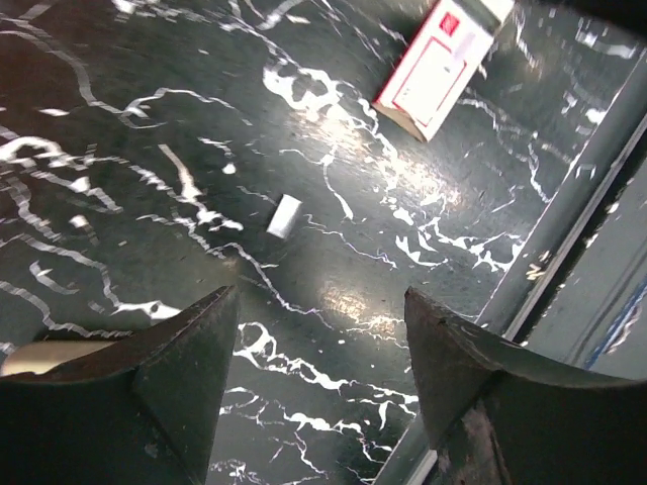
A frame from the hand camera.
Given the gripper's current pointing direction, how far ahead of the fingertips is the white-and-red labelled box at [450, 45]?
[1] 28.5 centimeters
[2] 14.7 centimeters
[2] 14.7 centimeters
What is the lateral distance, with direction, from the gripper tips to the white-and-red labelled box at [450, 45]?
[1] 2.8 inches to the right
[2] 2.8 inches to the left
[1] 2.8 inches to the right
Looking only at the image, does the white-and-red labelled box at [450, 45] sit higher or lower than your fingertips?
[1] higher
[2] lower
[1] higher
